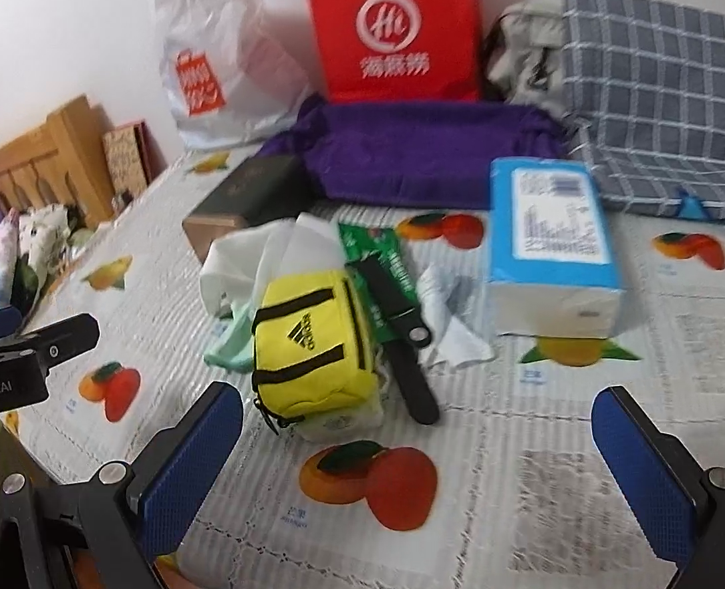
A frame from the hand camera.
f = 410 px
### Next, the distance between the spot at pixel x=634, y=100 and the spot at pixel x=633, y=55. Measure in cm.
Close to 5.7cm.

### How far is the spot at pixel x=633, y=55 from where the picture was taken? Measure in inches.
The spot at pixel x=633, y=55 sits about 13.6in away.

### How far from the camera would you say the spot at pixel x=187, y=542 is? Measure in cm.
21.2cm.

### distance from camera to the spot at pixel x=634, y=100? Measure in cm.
I'd estimate 37.2cm.

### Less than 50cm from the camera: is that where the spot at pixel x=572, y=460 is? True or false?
true

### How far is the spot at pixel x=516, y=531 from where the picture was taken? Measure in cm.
About 18.7cm.

